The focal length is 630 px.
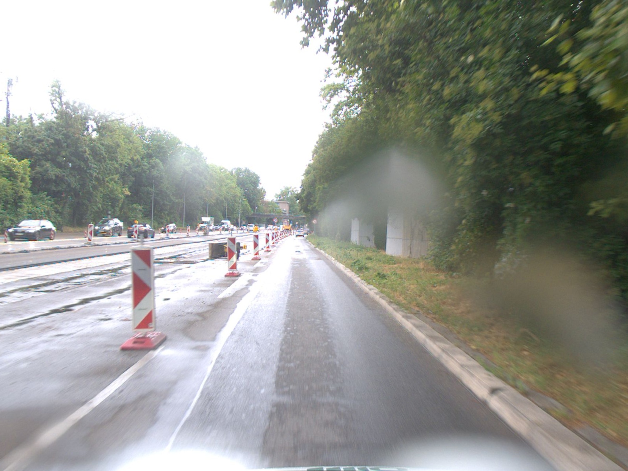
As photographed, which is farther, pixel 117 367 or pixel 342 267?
pixel 342 267

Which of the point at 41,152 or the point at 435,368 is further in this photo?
the point at 41,152

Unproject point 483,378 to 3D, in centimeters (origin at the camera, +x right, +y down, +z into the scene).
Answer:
(163, 131, 607)

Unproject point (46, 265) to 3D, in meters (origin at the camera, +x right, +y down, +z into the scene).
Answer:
(-9.73, 1.04, 23.26)

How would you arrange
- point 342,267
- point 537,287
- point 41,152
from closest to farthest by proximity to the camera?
point 537,287, point 342,267, point 41,152

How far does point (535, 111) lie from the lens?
28.2ft

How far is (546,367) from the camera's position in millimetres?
6661

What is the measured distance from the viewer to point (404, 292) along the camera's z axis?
44.5 feet

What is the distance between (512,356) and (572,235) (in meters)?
2.17

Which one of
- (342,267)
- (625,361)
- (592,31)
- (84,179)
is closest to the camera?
(592,31)

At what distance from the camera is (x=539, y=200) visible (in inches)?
321

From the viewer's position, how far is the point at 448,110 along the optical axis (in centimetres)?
910

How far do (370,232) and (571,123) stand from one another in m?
43.0

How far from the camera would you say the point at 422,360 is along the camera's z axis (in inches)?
296

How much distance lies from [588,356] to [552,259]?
180 centimetres

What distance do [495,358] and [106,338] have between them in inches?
204

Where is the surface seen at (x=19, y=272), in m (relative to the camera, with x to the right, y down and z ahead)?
(-9.03, 1.09, 19.58)

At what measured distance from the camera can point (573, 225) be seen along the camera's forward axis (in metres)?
8.17

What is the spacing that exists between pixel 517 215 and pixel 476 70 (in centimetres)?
267

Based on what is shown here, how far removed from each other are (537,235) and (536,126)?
142 centimetres

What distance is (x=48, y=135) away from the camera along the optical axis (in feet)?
202

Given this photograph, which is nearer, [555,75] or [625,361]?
[555,75]

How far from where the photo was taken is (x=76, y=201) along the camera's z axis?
69.0m
